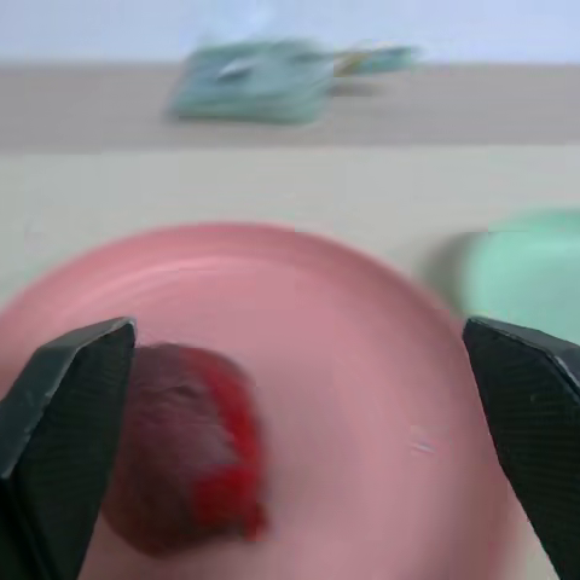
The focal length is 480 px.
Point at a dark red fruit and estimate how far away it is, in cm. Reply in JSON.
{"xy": [191, 448], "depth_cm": 12.4}
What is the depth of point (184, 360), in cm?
13.6
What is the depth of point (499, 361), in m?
0.088
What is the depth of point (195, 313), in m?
0.214
